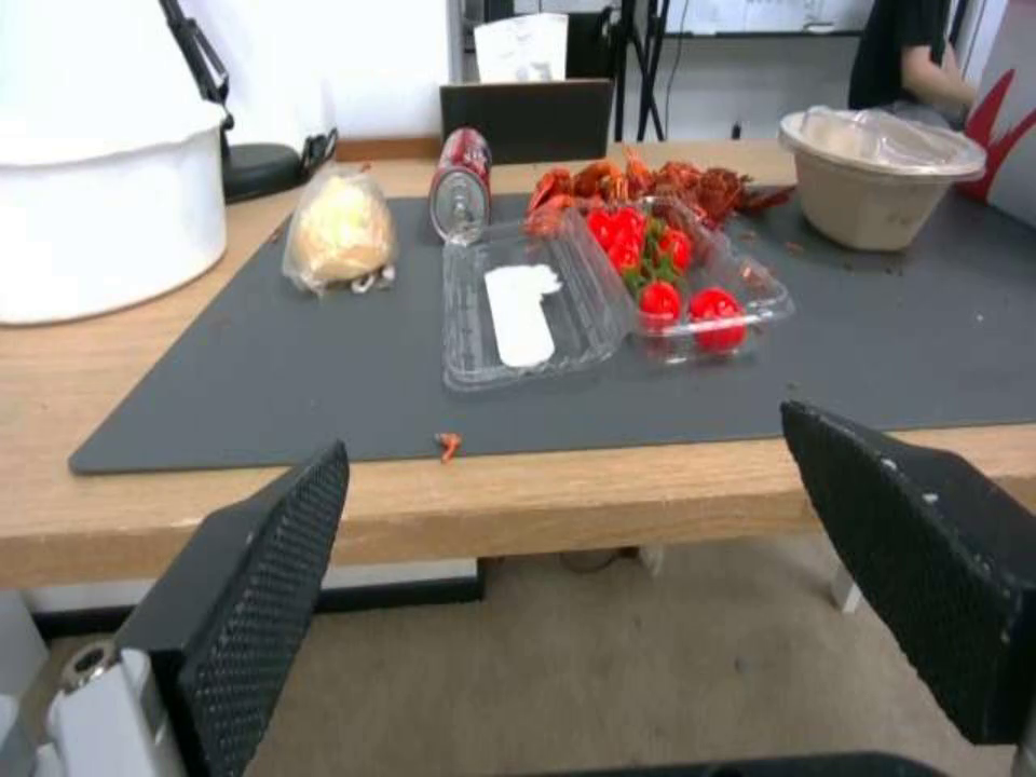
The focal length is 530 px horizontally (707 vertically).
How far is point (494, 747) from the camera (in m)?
0.946
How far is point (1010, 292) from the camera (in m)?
0.390
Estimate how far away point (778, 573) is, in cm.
123.2
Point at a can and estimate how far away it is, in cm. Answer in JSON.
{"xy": [459, 198], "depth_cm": 46.3}
